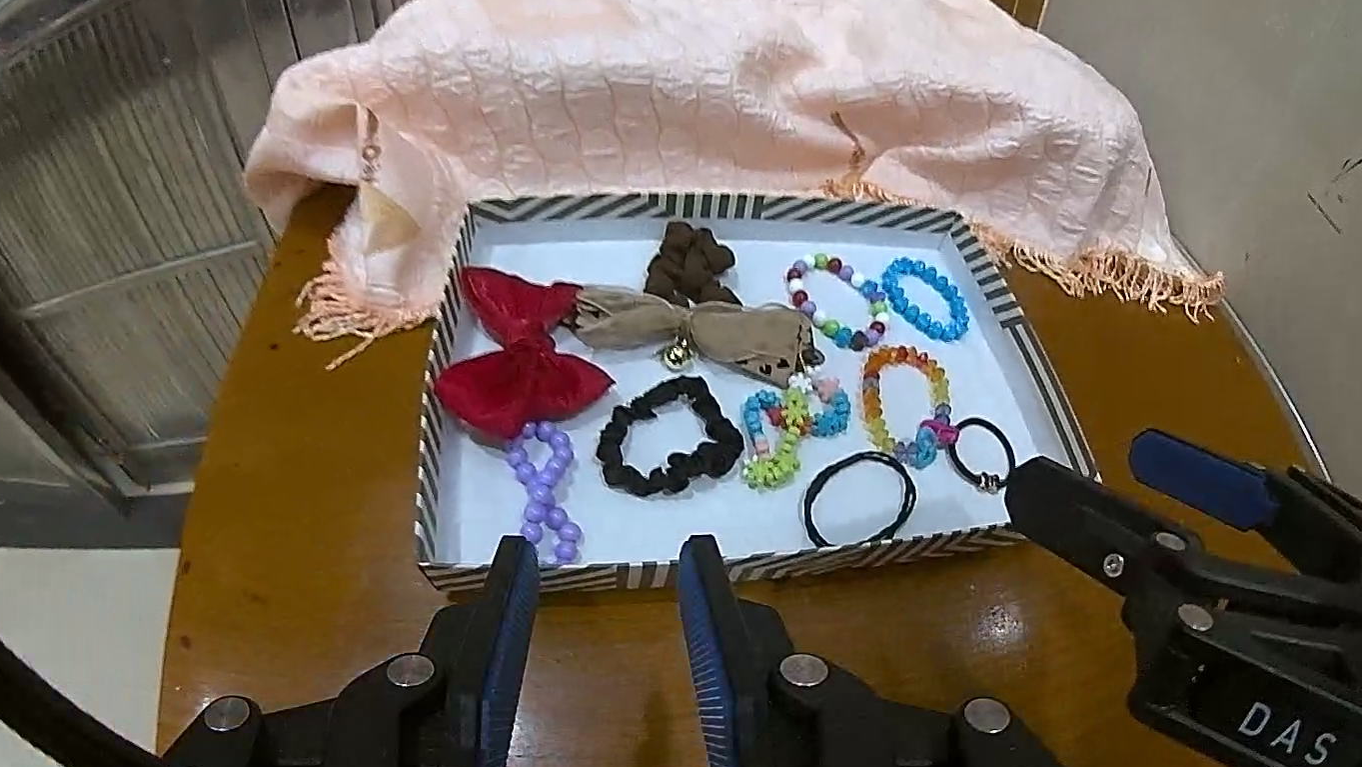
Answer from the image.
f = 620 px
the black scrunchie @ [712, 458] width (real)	6.4 centimetres
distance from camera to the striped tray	32.4 centimetres
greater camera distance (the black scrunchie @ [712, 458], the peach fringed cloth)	the peach fringed cloth
